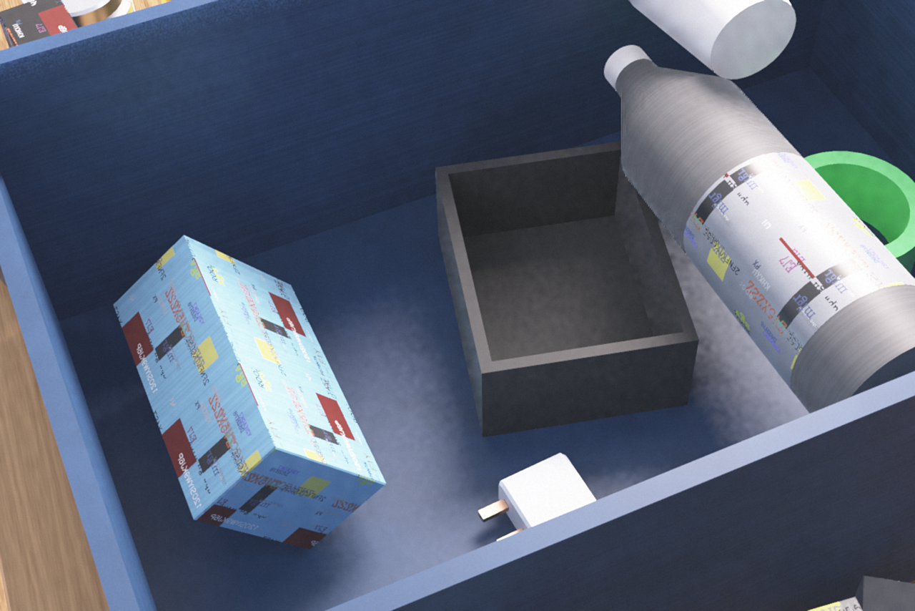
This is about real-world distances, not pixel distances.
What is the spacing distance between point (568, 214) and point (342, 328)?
0.175m

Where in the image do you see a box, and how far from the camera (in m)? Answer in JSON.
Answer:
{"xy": [245, 398], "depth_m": 0.765}

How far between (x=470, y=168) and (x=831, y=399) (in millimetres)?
301

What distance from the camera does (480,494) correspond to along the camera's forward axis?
853 mm

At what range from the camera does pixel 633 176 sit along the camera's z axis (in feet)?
2.864

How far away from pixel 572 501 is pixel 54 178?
361 mm

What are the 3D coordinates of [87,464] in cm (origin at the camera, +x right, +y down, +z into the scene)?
(-15.9, 6.9, 61.6)

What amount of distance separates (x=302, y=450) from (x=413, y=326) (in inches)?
7.45

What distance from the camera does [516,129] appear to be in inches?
39.05

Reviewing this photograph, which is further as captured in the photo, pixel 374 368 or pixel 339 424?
pixel 374 368

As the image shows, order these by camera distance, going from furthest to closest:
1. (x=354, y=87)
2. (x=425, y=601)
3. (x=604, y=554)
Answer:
1. (x=354, y=87)
2. (x=604, y=554)
3. (x=425, y=601)

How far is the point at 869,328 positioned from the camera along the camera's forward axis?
2.376 feet

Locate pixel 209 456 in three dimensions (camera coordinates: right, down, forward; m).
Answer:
(-0.133, 0.081, 0.768)

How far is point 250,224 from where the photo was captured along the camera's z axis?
951 mm

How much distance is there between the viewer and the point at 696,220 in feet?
2.677

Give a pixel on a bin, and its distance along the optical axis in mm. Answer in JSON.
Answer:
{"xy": [562, 290], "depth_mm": 945}

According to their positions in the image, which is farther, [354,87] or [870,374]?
[354,87]

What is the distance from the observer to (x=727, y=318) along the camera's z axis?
93.1 centimetres

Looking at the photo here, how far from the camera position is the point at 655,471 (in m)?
0.860
